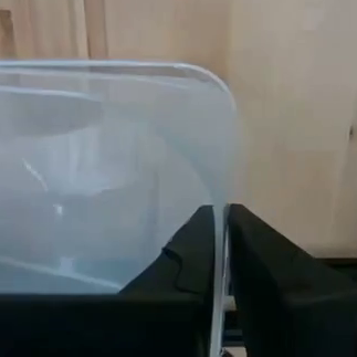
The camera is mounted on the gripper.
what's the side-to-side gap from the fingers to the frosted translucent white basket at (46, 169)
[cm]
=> Left 10.7 cm
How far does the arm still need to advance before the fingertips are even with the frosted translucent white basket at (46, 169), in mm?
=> 123 mm
